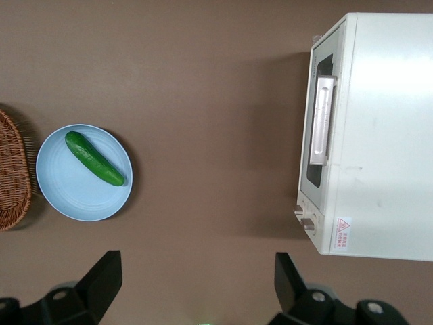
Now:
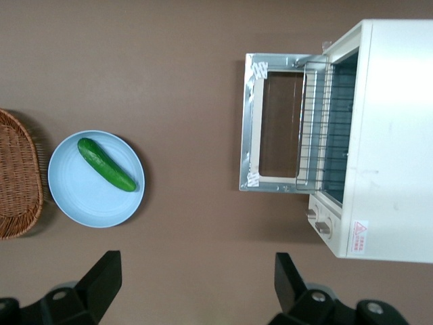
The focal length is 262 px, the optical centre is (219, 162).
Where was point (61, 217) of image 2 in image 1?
[50, 210]
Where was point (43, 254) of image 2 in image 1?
[33, 247]
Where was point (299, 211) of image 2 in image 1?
[287, 207]
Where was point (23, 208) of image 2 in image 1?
[12, 201]
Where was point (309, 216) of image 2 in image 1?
[296, 212]
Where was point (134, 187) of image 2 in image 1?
[123, 182]
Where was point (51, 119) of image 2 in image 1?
[39, 112]
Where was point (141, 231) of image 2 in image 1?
[130, 225]
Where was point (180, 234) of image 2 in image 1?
[169, 229]
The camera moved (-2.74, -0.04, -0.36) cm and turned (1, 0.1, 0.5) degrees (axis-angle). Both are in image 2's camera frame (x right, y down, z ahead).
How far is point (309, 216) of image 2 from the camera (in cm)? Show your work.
Same point in image 1: (296, 212)
Lens distortion: small
Without the rotation = (296, 212) rotated by (-1, -0.1, -0.5) degrees = (296, 216)
Disparity in x = 296 - 309 = -13 px
Pixels from centre = 296 - 219 = 77 px
Depth = (focal length * move right - pixels from centre * move ahead) / disparity = (262 * (-2.74) - 77 * (-0.36)) / (-13) = (-717.88 - (-27.72)) / (-13) = -690.16 / (-13) = 53.1 cm
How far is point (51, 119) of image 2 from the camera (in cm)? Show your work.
Same point in image 1: (39, 112)
Lens distortion: small
Without the rotation = (39, 112) rotated by (-1, -0.1, -0.5) degrees = (38, 118)
Disparity in x = 38 - 51 = -13 px
Pixels from centre = 38 - 219 = -181 px
Depth = (focal length * move right - pixels from centre * move ahead) / disparity = (262 * (-2.74) - (-181) * (-0.36)) / (-13) = (-717.88 - 65.16) / (-13) = -783.04 / (-13) = 60.2 cm
